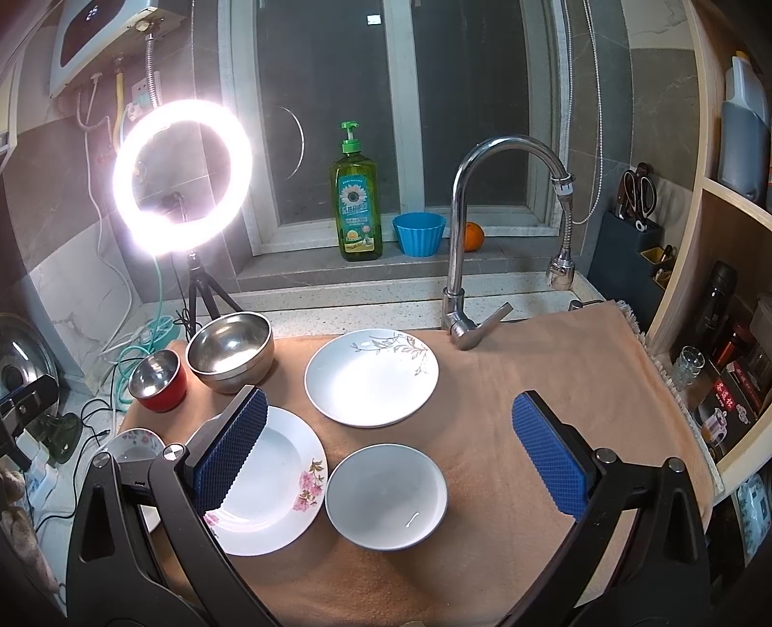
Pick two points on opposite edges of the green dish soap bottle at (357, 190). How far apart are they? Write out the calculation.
Physical size ~ 8.6 cm
Edges: (331, 193), (377, 189)
Size in pixels = sqrt((377 - 331)**2 + (193 - 189)**2) = 46 px
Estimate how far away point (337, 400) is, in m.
0.38
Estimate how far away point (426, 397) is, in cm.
34.2
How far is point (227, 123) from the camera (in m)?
0.36
